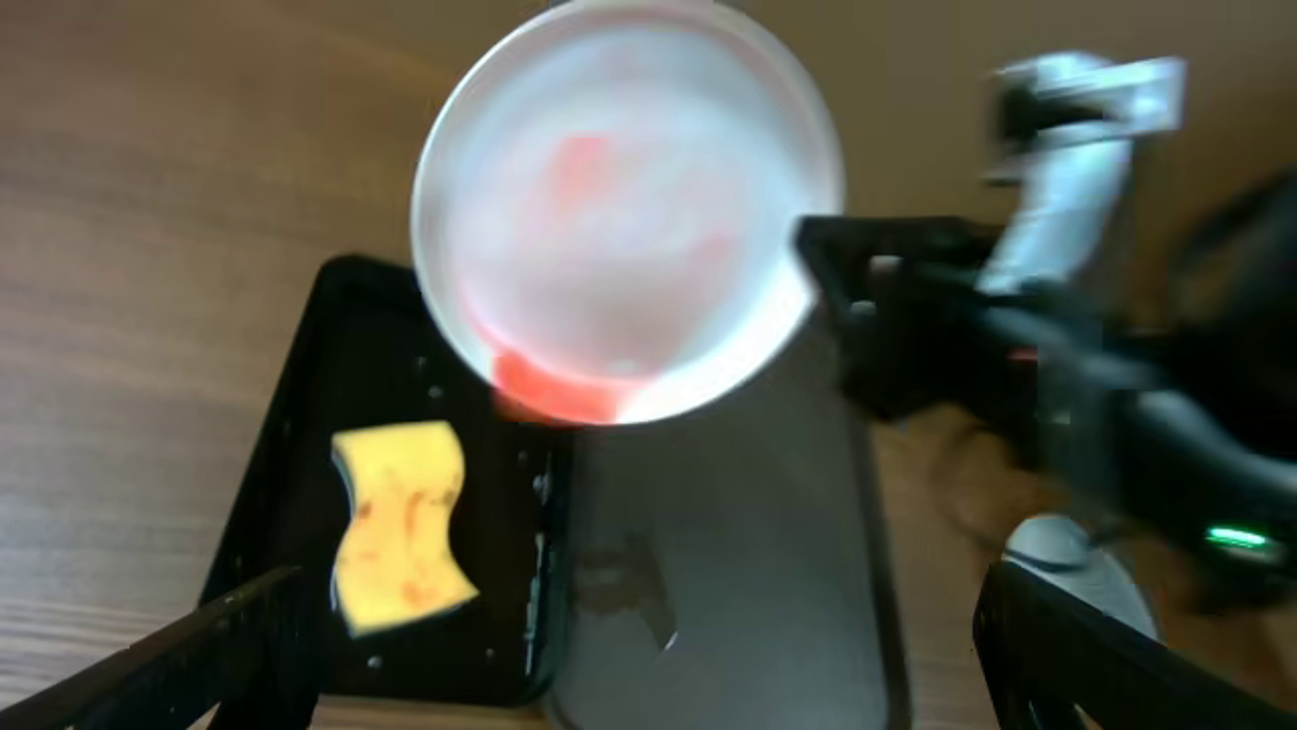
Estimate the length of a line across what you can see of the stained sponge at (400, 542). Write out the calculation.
Physical size ≈ 11.6 cm
Edge pixels: (389, 424), (409, 622)
Size in the image = √((409 − 389)² + (622 − 424)²) = 199 px
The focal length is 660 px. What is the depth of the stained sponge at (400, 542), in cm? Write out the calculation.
Distance from the camera = focal length × physical size / size in the image = 660 × 11.6 / 199 = 38.5 cm
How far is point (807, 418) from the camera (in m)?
0.605
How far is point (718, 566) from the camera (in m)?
0.493
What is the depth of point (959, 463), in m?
0.667
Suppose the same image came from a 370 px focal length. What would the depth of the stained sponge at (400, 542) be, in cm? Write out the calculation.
Distance from the camera = focal length × physical size / size in the image = 370 × 11.6 / 199 = 21.6 cm
